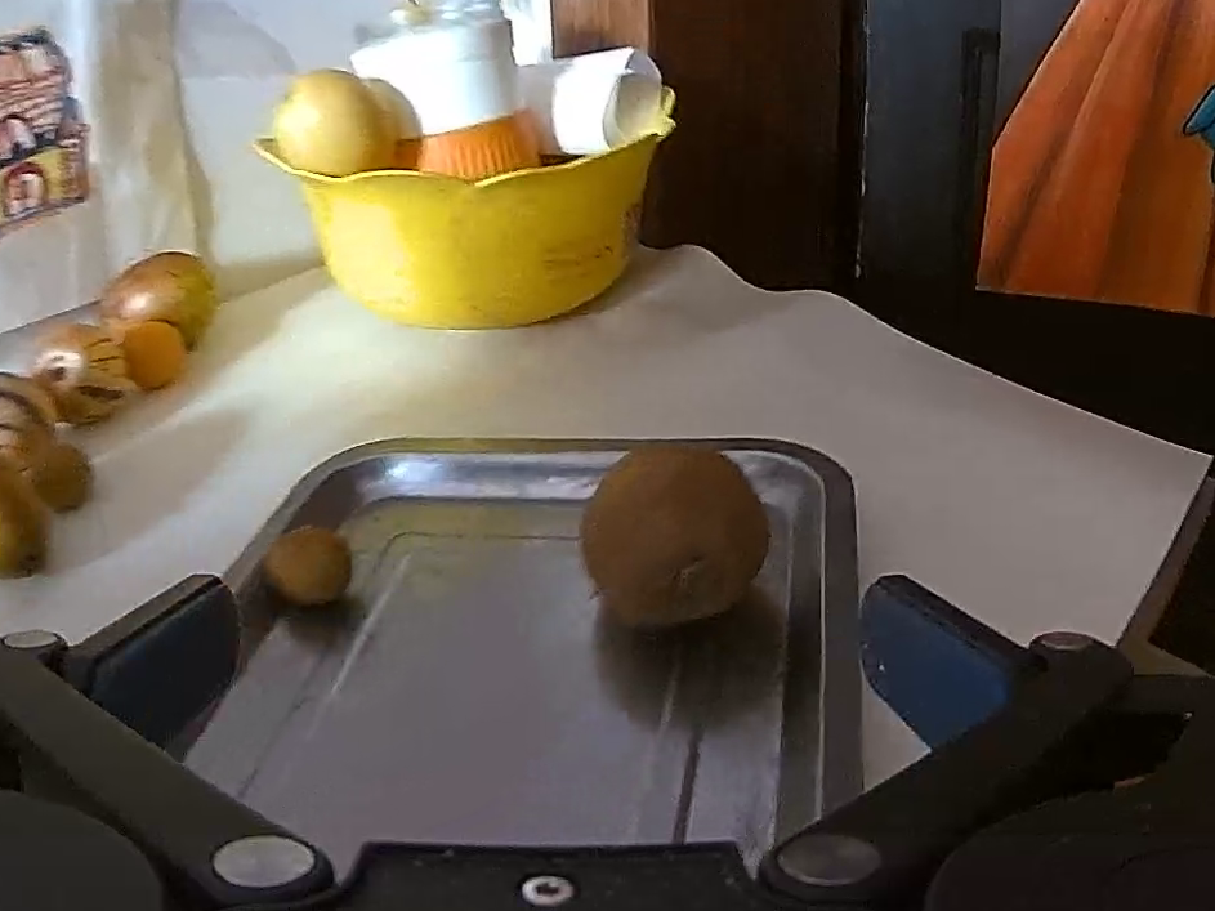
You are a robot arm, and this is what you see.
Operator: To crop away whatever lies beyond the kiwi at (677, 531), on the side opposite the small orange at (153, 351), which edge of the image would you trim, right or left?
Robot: right
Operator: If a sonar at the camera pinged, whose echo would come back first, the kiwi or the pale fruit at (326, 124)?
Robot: the kiwi
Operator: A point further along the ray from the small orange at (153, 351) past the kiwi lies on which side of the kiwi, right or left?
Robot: right
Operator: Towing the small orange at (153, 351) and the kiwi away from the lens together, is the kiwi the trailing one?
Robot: yes
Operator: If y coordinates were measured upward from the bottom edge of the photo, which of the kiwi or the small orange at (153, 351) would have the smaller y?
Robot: the kiwi
